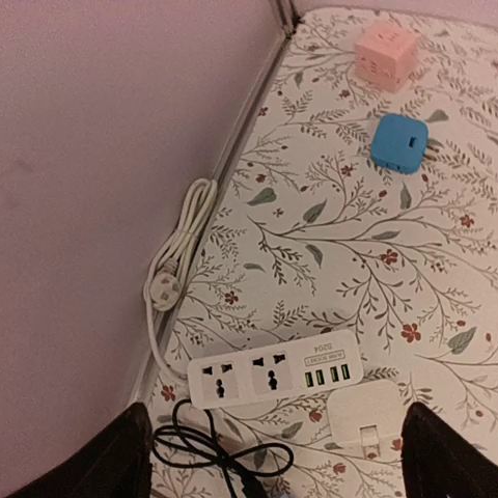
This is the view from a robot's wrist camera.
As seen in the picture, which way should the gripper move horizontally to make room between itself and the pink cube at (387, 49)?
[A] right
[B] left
B
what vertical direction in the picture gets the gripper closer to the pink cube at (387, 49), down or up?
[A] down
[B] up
B
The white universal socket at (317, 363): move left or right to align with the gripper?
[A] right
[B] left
B
